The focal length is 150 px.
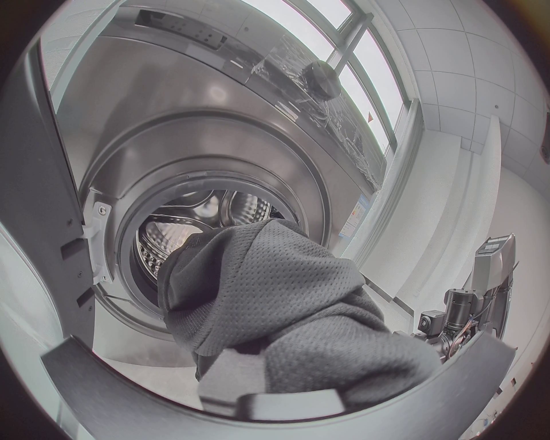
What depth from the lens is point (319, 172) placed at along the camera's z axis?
0.225m

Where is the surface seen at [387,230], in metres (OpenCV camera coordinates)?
(1.731, 0.169, 1.944)

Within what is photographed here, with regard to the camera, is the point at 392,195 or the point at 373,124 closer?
the point at 373,124

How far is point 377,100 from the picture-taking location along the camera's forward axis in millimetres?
1117

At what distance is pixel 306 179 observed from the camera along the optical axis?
0.226m

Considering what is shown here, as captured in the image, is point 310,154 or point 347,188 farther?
point 347,188

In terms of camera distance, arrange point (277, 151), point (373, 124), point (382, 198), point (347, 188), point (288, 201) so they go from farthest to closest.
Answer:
point (382, 198), point (373, 124), point (347, 188), point (288, 201), point (277, 151)

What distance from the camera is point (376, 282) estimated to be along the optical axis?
6.197ft

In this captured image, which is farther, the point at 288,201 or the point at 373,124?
the point at 373,124

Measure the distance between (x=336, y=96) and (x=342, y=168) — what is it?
11.9cm

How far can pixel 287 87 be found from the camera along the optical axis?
14.0cm

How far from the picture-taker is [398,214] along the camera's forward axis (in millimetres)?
1864

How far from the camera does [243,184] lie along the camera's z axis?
0.596 feet

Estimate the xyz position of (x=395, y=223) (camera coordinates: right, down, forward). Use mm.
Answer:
(1832, 49, 1872)

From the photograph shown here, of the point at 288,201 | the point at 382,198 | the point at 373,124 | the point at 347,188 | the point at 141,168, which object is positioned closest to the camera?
the point at 141,168

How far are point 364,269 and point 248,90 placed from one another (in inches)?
103.41

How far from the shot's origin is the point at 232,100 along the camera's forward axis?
12.9 centimetres

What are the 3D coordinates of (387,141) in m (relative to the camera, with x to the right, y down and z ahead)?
(1.516, -1.054, 1.566)

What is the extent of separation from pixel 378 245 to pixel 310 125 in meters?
2.466

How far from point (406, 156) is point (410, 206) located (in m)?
0.743

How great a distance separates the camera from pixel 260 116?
0.151m

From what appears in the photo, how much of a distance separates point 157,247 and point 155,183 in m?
0.396

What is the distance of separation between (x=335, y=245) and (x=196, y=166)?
328 millimetres
